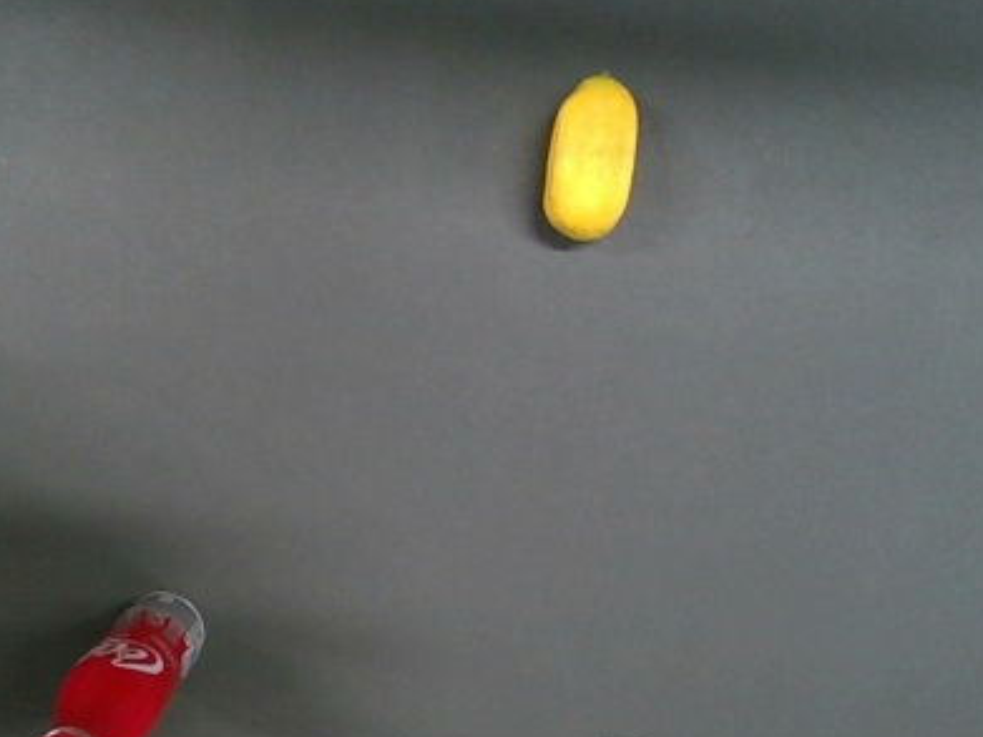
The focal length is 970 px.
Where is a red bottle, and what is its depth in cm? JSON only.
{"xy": [114, 698], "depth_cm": 48.3}
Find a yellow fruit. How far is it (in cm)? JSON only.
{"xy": [584, 194], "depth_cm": 52.2}
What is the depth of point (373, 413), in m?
0.591
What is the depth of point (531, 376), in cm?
58.5
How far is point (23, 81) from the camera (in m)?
0.568
